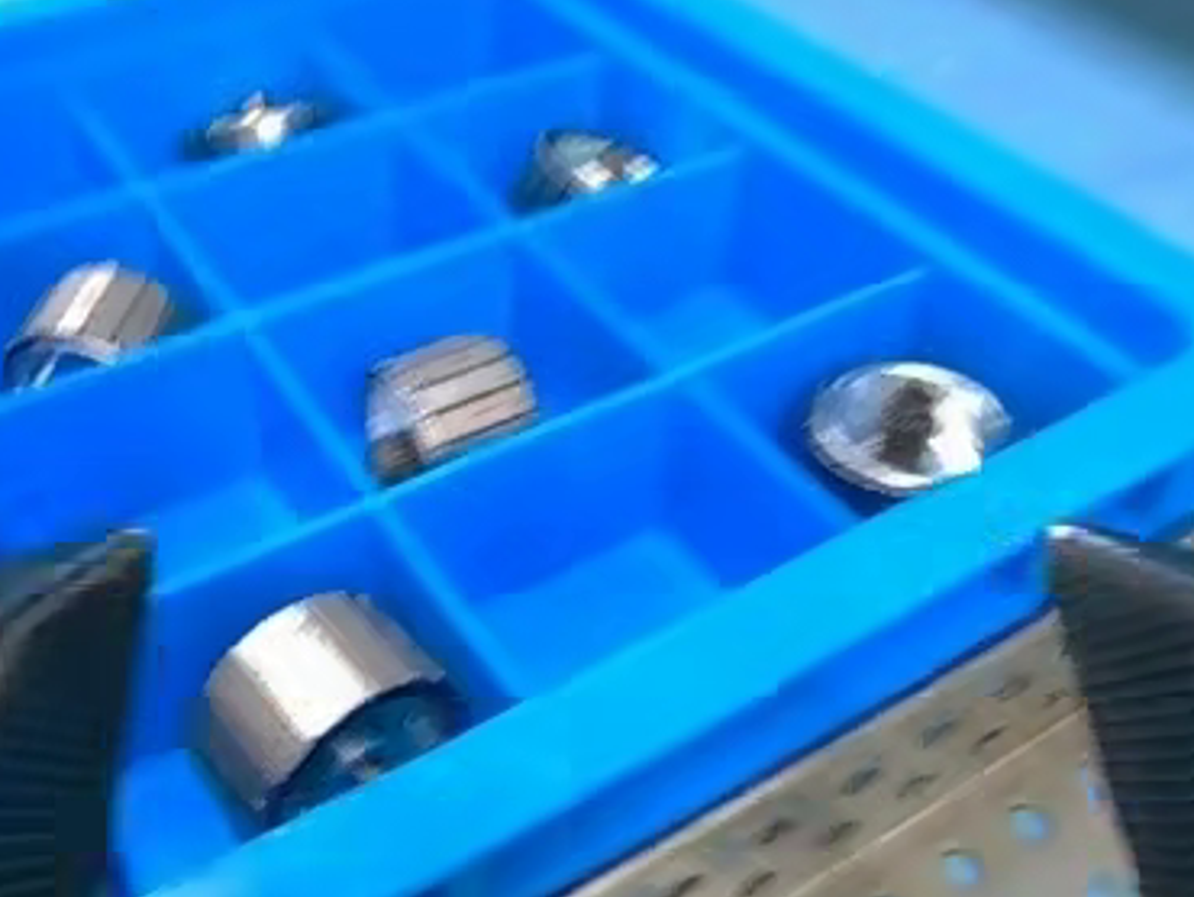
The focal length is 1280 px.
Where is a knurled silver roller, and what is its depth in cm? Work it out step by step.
Pixel: (456, 392)
Edge pixels: (367, 429), (520, 368)
Size in pixels = sqrt((520 - 367)^2 + (429 - 368)^2) = 165 px
Real size ≈ 2.7 cm
Distance = focal length * real size / size in pixels = 1280 * 2.7 / 165 = 20.9 cm
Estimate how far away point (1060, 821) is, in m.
0.176
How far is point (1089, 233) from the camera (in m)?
0.195
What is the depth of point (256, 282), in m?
0.258
